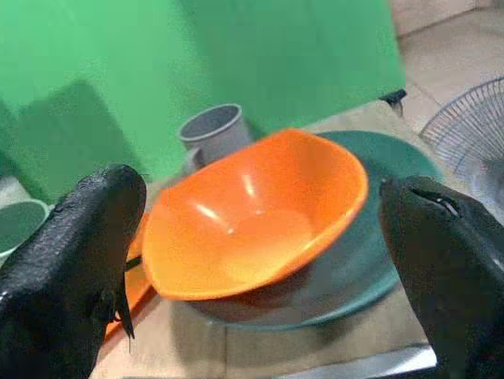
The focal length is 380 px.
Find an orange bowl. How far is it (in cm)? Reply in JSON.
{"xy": [248, 220], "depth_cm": 36.4}
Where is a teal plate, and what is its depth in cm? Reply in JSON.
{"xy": [353, 274], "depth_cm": 26.2}
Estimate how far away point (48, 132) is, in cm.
54.1
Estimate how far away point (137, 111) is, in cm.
51.8
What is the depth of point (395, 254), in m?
0.093
